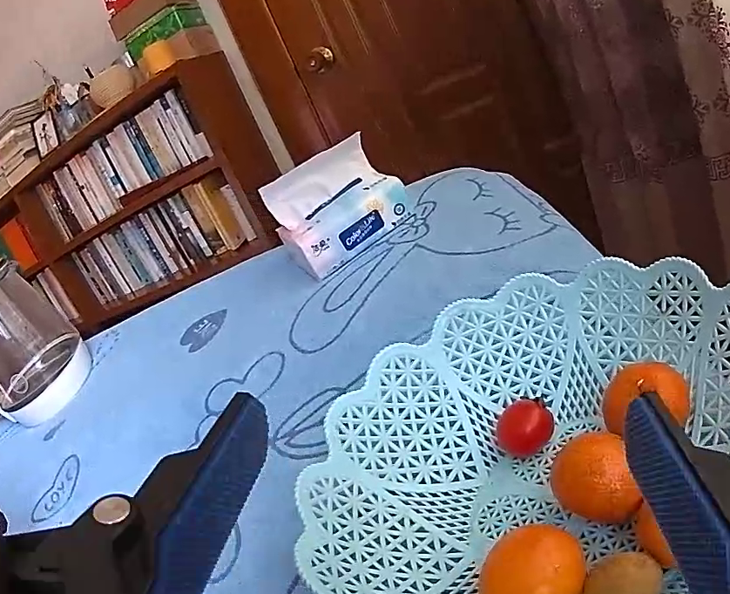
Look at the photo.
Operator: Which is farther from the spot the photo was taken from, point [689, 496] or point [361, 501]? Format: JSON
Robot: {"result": "point [361, 501]"}
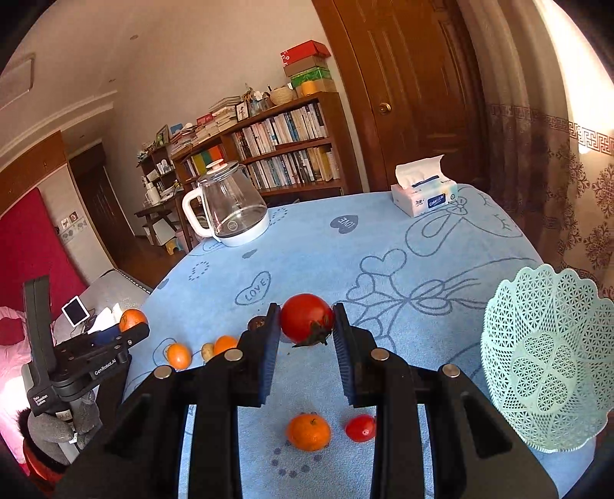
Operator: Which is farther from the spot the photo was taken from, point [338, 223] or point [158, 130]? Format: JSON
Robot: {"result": "point [158, 130]"}
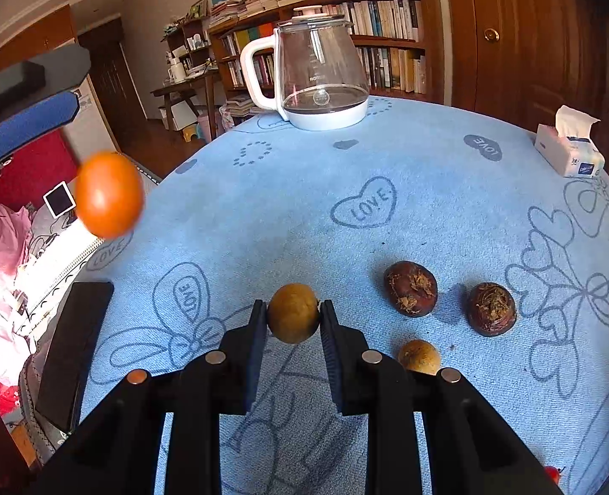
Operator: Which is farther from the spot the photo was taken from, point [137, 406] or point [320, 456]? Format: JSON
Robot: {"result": "point [320, 456]"}
